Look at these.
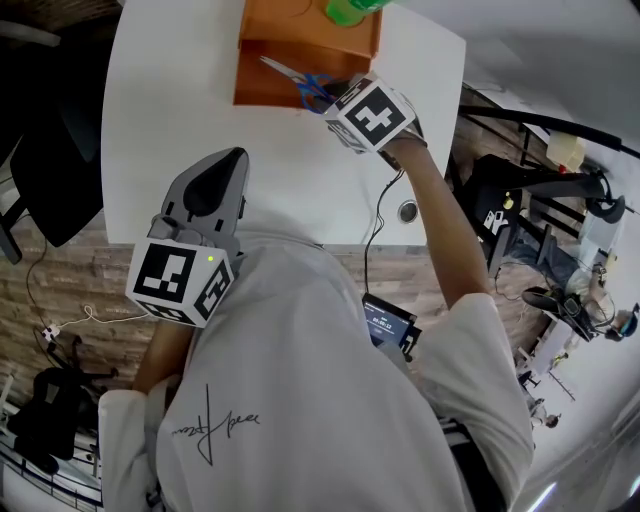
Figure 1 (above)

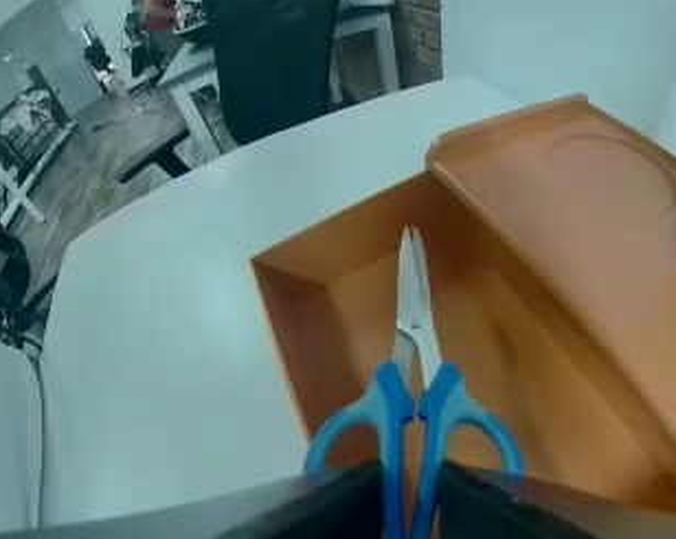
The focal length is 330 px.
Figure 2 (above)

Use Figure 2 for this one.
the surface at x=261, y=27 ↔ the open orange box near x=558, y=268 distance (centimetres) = 86
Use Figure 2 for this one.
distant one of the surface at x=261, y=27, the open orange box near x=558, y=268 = surface at x=261, y=27
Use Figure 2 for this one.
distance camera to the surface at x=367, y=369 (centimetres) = 19
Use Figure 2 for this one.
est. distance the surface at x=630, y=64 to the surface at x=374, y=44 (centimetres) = 110
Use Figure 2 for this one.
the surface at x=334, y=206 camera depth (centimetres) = 30
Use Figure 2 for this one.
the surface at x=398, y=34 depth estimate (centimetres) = 104
